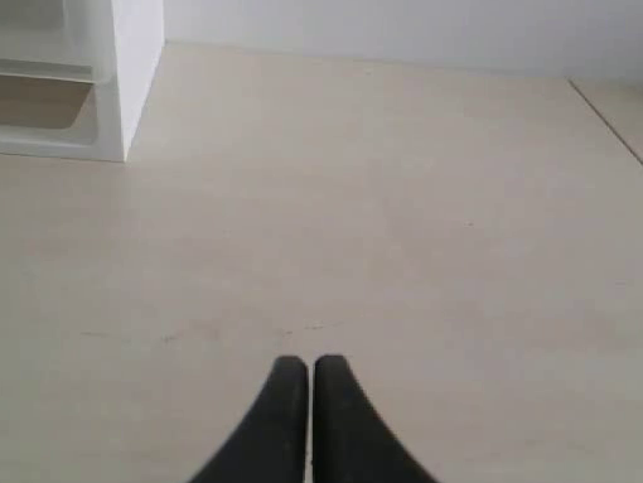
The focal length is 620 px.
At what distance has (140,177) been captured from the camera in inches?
17.77

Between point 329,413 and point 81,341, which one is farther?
point 81,341

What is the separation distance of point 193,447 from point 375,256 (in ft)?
0.588

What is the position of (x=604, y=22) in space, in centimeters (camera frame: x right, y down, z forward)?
(30.4, -23.6, 67.0)

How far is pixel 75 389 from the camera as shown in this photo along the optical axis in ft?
0.995

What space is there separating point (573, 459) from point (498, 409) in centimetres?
4.1

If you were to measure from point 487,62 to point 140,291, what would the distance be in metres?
0.495

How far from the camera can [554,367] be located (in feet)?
1.172

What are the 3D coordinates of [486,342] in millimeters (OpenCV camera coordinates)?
(97, 59, 366)

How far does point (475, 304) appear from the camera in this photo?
0.391m

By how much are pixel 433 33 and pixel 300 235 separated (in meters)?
0.355

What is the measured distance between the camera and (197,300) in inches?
14.21

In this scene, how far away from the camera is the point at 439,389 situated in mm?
334

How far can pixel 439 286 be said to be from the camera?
0.399m

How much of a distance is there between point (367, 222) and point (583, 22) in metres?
0.401

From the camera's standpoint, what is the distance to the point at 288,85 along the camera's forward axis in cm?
60.7

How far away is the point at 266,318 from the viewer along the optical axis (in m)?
0.357

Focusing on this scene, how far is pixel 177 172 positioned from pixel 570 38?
0.468 metres

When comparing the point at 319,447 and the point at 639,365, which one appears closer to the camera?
the point at 319,447

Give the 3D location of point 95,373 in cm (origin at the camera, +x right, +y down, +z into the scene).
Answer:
(-11.2, 6.6, 31.1)

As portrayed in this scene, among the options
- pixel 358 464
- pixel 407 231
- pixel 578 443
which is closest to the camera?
pixel 358 464

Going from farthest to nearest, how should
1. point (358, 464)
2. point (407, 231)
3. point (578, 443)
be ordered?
point (407, 231) > point (578, 443) > point (358, 464)

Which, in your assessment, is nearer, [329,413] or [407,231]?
[329,413]
